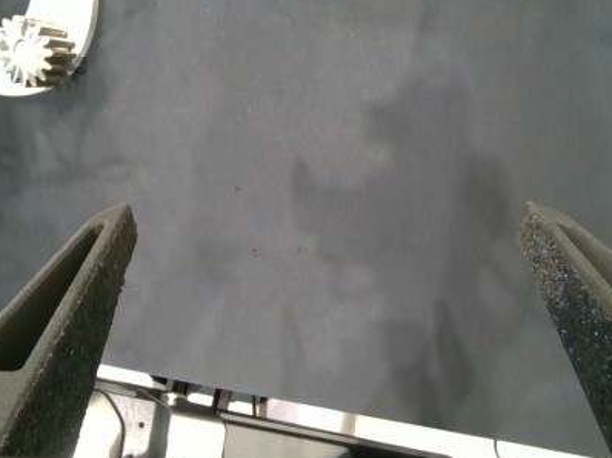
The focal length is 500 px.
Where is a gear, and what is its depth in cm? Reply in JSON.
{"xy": [36, 48], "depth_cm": 29.9}
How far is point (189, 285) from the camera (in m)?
0.363
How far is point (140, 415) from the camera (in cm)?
48.1
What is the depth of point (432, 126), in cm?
29.5
